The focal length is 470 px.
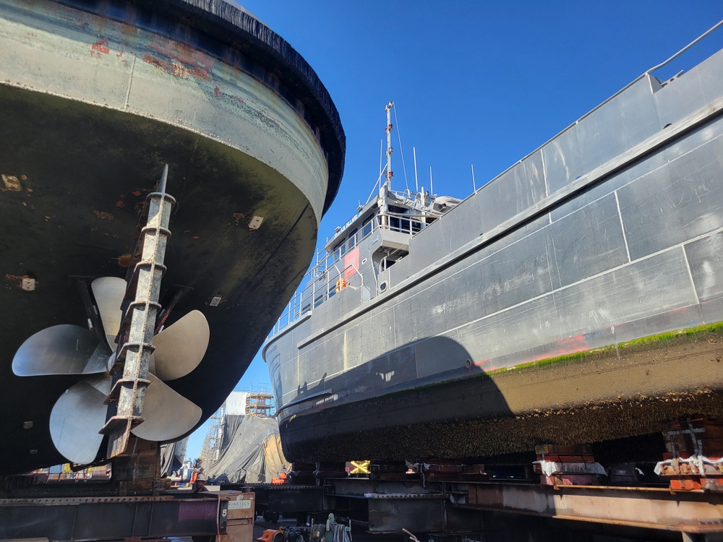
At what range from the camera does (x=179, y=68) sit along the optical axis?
402 centimetres

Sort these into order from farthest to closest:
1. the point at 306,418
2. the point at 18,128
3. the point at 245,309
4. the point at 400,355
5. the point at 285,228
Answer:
the point at 306,418, the point at 400,355, the point at 245,309, the point at 285,228, the point at 18,128

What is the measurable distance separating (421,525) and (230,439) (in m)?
27.0

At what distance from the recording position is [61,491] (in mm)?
7688

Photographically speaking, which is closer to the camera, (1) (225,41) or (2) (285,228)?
(1) (225,41)

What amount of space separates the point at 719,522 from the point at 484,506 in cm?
263

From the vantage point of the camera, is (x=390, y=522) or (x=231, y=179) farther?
(x=390, y=522)

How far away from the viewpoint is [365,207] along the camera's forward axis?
40.8ft

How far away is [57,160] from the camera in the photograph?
3865 mm

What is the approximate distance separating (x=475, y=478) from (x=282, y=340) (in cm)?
843

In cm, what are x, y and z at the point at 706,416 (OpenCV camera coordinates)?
(308, 130, 415)

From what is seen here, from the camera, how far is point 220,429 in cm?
3188

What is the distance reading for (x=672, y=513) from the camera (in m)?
3.94

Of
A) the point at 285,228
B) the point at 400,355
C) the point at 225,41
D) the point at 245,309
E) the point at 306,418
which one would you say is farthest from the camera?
the point at 306,418

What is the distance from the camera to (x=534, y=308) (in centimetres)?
584

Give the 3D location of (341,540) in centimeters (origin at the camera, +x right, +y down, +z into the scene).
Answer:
(-25, 342, 591)

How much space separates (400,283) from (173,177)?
511 cm

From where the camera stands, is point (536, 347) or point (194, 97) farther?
point (536, 347)

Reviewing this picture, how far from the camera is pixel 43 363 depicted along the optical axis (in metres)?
4.84

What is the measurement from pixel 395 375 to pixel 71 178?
5.79 metres

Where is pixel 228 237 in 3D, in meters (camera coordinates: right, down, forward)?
(-1.47, -0.37, 5.13)

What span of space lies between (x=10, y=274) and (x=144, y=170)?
6.54 feet

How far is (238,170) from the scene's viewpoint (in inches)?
171
